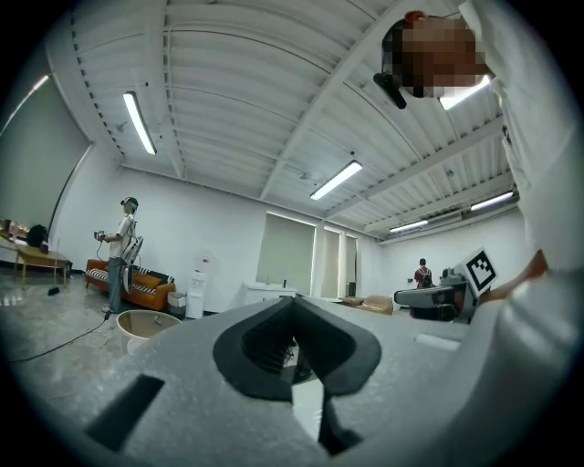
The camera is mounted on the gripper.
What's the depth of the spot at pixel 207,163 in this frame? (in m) That's 2.33 m.
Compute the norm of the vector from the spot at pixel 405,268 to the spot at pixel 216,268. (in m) I get 5.77 m.
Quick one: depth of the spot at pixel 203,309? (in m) The camera is 2.25 m from the spot at pixel 203,309.
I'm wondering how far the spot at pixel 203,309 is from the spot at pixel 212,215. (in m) Straight line: 1.98 m.
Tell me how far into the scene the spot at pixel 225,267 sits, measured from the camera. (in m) I'd say 2.66 m.
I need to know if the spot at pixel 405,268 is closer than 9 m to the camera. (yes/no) Yes
